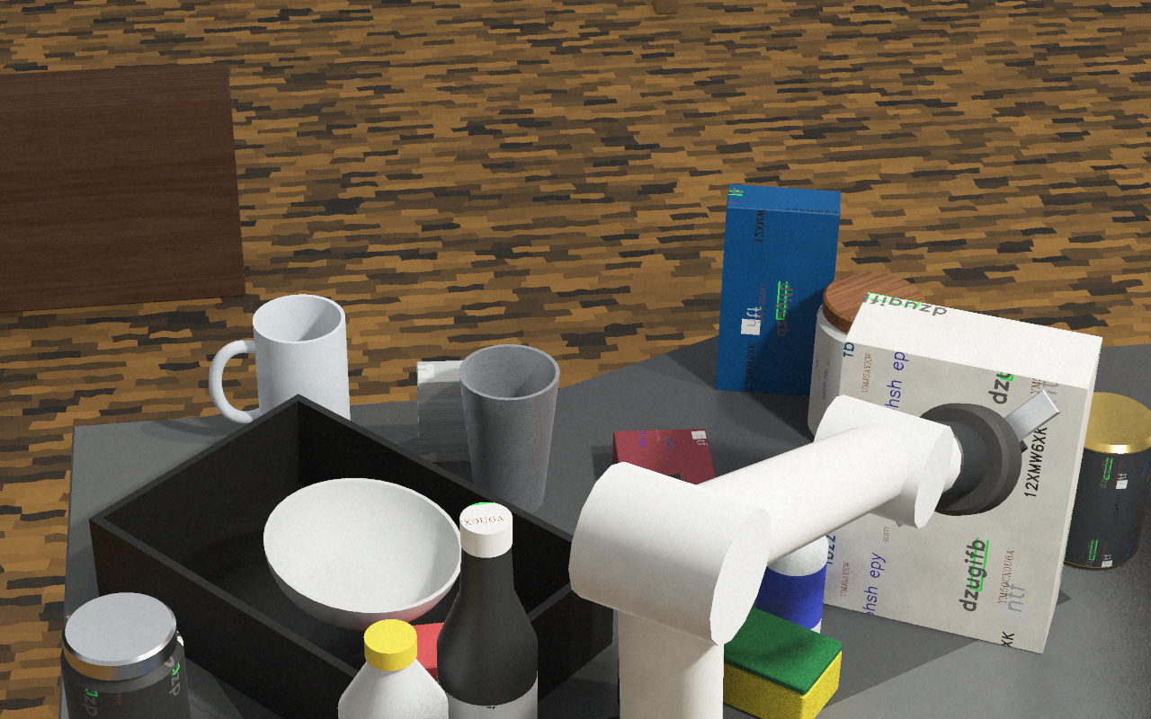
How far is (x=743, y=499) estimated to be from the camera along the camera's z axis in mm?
921

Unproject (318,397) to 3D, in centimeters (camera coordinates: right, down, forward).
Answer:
(-19.3, 2.9, 167.8)

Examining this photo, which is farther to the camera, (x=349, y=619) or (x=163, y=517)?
(x=163, y=517)

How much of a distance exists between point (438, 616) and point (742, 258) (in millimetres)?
385

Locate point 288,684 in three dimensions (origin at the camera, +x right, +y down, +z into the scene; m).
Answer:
(-0.186, 0.211, 1.445)

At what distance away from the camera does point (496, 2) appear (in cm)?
413.1

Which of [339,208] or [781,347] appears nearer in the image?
[781,347]

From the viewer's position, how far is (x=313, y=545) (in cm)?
153.9

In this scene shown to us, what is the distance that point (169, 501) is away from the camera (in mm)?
1571

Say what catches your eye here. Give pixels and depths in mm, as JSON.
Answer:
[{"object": "cup", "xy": [510, 420], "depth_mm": 1592}, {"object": "bottle", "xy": [487, 627], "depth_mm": 1292}]

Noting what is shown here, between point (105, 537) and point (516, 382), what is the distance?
12.77 inches

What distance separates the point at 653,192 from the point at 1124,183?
29.94 inches

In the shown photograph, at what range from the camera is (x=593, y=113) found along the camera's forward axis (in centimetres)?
376.0

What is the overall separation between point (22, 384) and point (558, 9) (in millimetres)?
1449

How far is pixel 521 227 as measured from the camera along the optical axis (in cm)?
343.4

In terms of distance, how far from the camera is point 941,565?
1522mm

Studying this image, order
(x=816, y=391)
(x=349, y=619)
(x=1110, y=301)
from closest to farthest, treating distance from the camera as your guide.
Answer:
(x=349, y=619) → (x=816, y=391) → (x=1110, y=301)

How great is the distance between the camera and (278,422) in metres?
1.635
